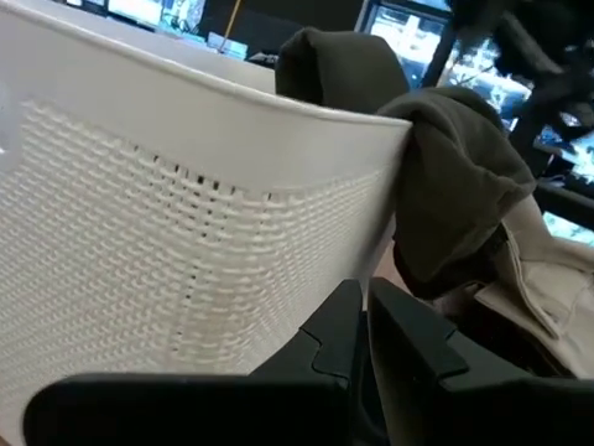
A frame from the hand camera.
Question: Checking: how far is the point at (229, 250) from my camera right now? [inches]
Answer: 4.7 in

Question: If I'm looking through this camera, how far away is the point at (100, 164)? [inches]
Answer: 4.9 in

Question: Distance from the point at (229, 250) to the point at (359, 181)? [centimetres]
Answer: 6.5 cm

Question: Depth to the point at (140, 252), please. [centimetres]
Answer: 12.9 cm

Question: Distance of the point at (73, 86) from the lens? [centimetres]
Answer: 12.0 cm

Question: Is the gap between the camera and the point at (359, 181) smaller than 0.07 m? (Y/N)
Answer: N

